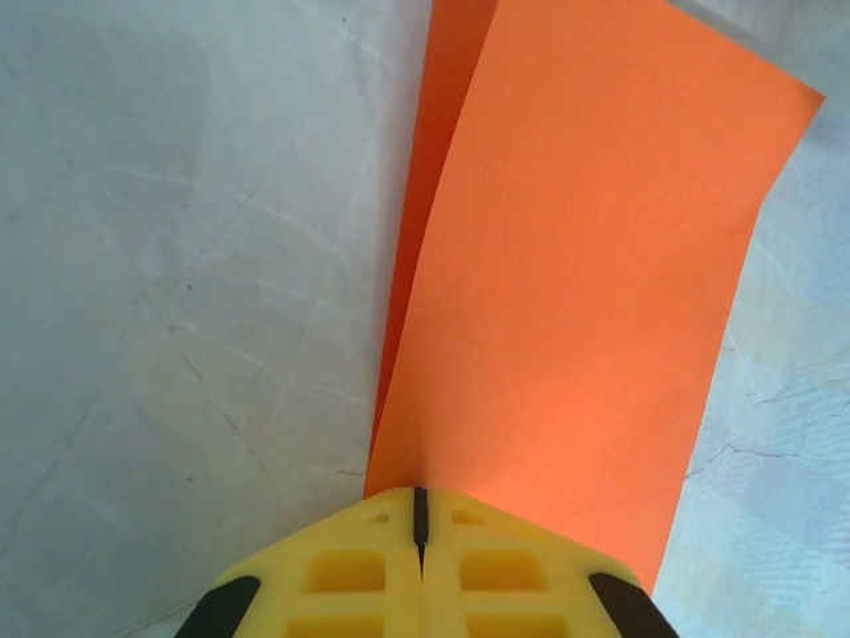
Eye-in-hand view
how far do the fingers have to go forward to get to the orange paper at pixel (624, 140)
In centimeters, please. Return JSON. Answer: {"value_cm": 3.0}
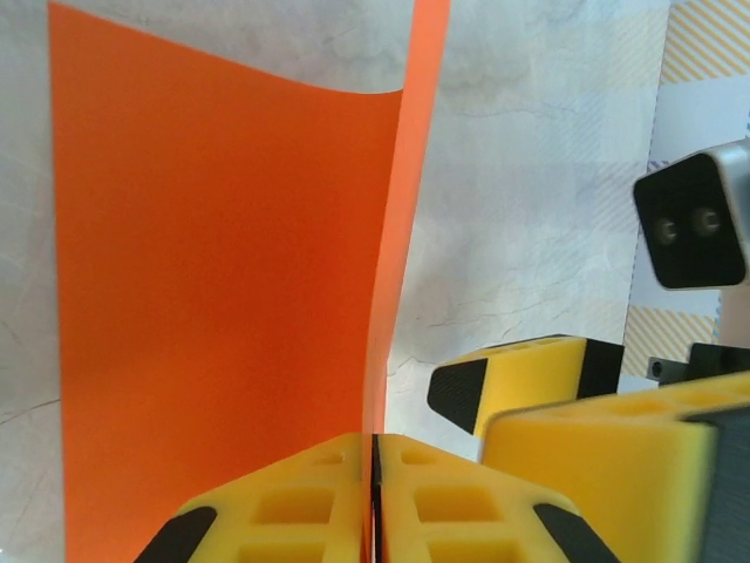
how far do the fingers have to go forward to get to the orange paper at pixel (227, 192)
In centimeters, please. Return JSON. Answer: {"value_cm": 5.5}
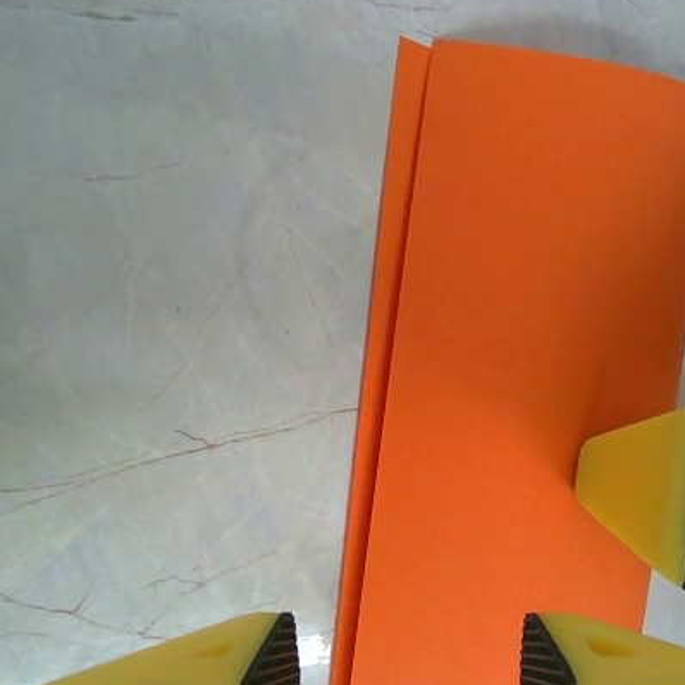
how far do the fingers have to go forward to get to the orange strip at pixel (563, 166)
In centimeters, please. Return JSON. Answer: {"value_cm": 10.1}
